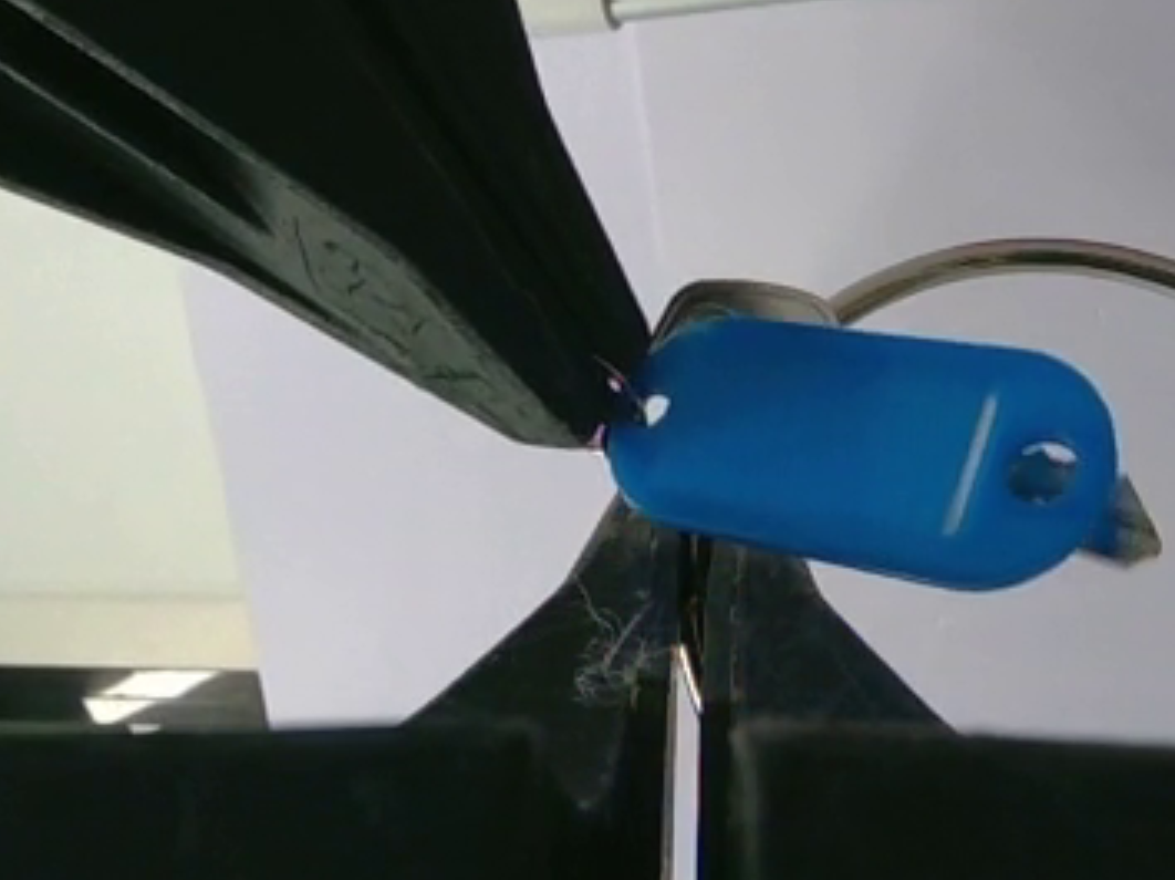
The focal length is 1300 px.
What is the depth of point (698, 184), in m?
0.760
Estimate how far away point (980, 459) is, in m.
0.111
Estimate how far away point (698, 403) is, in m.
0.122
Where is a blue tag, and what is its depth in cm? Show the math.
Location: (871, 449)
Edges: (648, 420), (1114, 487)
Size in pixels = √((1114 − 648)² + (487 − 420)²) = 471 px
Actual size ≈ 4.3 cm
Depth = focal length × actual size / size in pixels = 1300 × 4.3 / 471 = 11.9 cm
